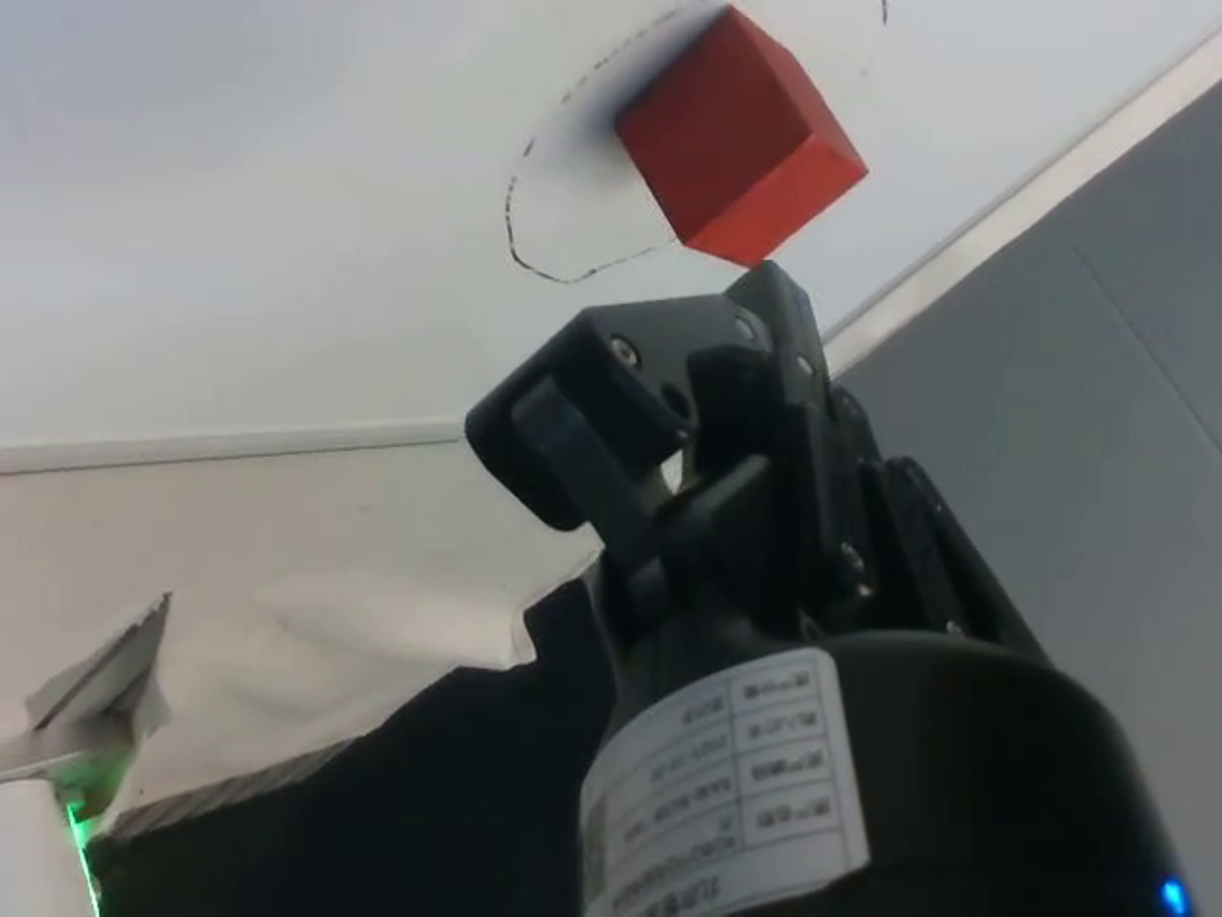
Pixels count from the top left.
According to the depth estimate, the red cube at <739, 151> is 34.3 centimeters from the camera.
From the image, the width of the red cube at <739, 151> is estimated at 5.8 centimeters.
